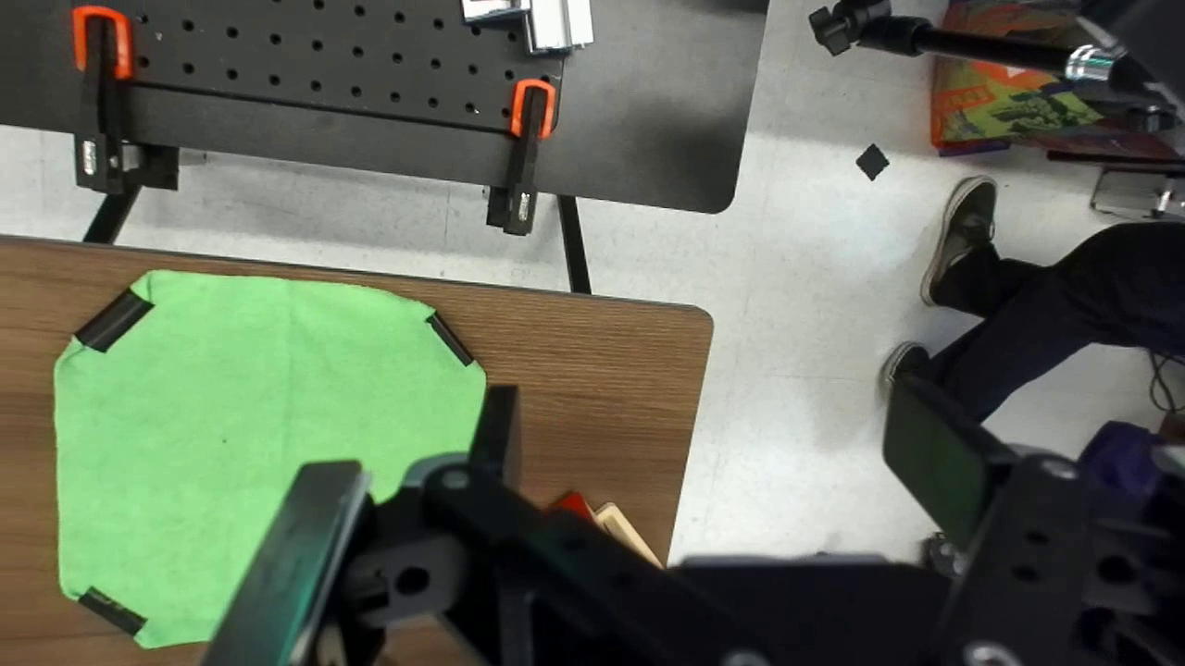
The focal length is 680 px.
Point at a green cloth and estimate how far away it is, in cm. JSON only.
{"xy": [249, 407], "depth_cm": 50.2}
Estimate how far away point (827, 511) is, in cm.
147.3
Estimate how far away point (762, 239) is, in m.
1.27
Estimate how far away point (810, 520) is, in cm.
146.9
